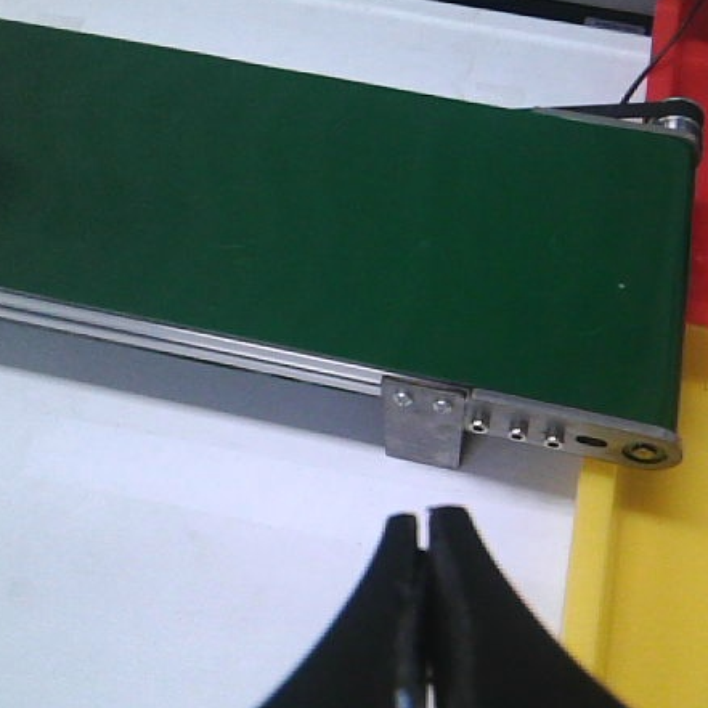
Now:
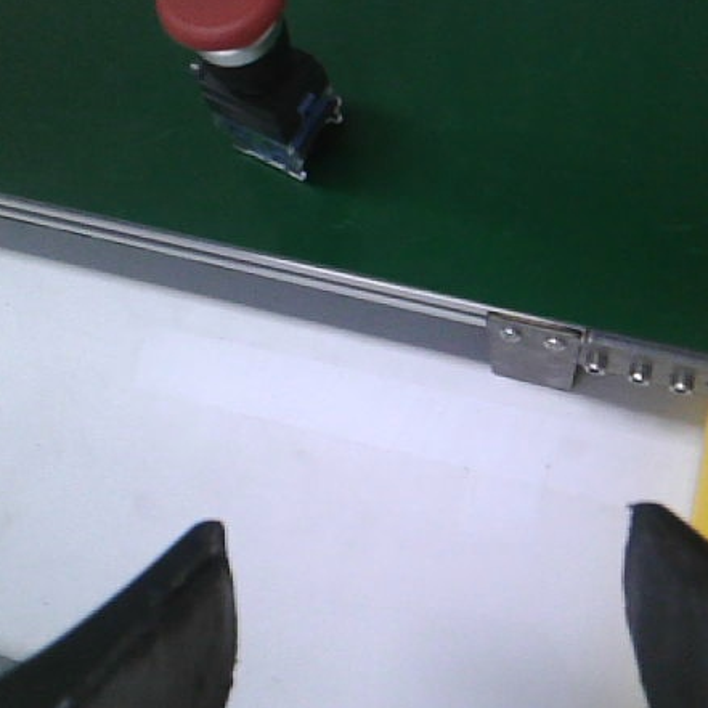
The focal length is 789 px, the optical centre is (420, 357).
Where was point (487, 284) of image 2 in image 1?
[380, 351]
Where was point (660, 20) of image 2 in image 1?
[522, 151]
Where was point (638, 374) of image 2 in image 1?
[516, 430]
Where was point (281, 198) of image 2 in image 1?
[191, 278]
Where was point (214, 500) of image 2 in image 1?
[94, 585]
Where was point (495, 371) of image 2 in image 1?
[388, 452]
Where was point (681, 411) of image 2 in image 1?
[556, 484]
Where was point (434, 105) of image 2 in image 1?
[333, 207]
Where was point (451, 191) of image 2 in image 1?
[348, 275]
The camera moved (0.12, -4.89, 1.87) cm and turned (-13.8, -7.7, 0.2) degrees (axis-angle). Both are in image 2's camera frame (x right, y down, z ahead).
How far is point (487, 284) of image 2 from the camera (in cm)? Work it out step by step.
In image 1: (380, 351)
Lens distortion: small
With the camera's turn undone = (380, 351) rotated by (13.8, 7.7, -0.2) degrees = (487, 156)
Shift in y = 156 - 284 = -128 px
Pixels from centre = 156 - 357 = -201 px
Depth = (focal length * move down - pixels from centre * move ahead) / shift = (789 * (-4.89) - (-201) * 1.87) / (-128) = (-3858.21 - (-375.87)) / (-128) = -3482.34 / (-128) = 27.2 cm
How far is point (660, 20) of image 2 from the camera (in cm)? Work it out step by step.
In image 1: (522, 151)
Lens distortion: small
With the camera's turn undone = (522, 151) rotated by (13.8, 7.7, -0.2) degrees = (648, -81)
Shift in y = -81 - 20 = -101 px
Pixels from centre = -81 - 357 = -438 px
Depth = (focal length * move down - pixels from centre * move ahead) / shift = (789 * (-4.89) - (-438) * 1.87) / (-101) = (-3858.21 - (-819.06)) / (-101) = -3039.15 / (-101) = 30.1 cm
